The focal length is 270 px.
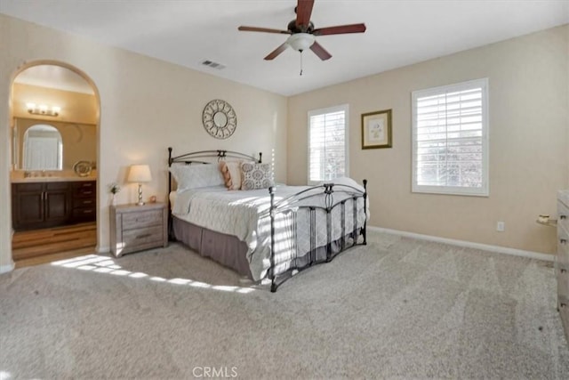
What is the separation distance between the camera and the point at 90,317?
2055mm

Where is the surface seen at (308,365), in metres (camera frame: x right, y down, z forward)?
(0.14, 1.02, 1.56)

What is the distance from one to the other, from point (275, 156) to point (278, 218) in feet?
11.4

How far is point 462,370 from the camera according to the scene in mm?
1523

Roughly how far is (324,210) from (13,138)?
606 cm

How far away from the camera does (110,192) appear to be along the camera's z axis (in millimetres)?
3672

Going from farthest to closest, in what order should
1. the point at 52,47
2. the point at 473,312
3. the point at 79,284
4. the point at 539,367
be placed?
the point at 52,47, the point at 79,284, the point at 473,312, the point at 539,367

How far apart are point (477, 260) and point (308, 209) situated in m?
2.21

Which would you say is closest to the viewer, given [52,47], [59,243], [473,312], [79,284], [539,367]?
[539,367]

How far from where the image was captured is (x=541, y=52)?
10.6ft

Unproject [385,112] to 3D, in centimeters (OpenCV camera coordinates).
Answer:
(172, -132, 459)

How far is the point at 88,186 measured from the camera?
5.50 metres

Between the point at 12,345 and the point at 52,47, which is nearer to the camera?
the point at 12,345

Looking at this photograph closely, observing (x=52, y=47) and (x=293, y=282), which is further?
(x=52, y=47)

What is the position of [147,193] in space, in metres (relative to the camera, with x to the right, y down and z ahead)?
(-2.06, 0.05, 4.04)

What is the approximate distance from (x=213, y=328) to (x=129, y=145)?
303cm

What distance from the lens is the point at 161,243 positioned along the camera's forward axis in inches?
151

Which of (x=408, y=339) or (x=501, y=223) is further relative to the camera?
(x=501, y=223)

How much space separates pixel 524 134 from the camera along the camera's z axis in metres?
3.37

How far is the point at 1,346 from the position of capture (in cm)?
171

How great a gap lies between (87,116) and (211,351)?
611 centimetres

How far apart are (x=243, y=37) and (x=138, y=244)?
3027 mm

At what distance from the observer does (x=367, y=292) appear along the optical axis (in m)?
2.47
